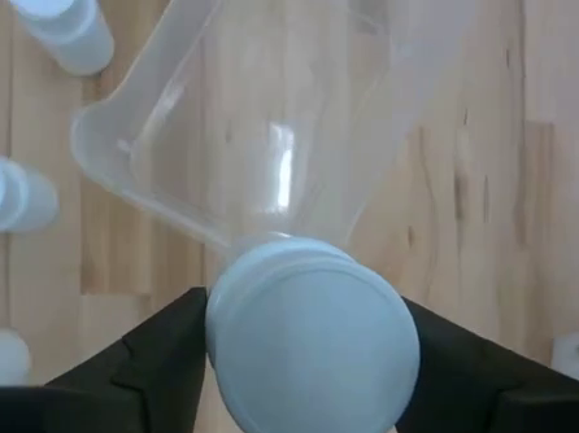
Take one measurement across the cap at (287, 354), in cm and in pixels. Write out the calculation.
Physical size ≈ 3.7 cm
Edge pixels: (217, 374), (412, 321)
Size in pixels = √((412 − 217)² + (374 − 321)²) = 202 px
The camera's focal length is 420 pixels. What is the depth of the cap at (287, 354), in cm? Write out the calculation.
Distance from the camera = focal length × physical size ÷ size in pixels = 420 × 3.7 ÷ 202 = 7.7 cm
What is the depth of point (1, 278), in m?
0.26
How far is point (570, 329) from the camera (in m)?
0.30
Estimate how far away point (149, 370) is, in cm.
6.4
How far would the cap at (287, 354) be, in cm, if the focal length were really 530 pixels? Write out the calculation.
Distance from the camera = focal length × physical size ÷ size in pixels = 530 × 3.7 ÷ 202 = 9.7 cm
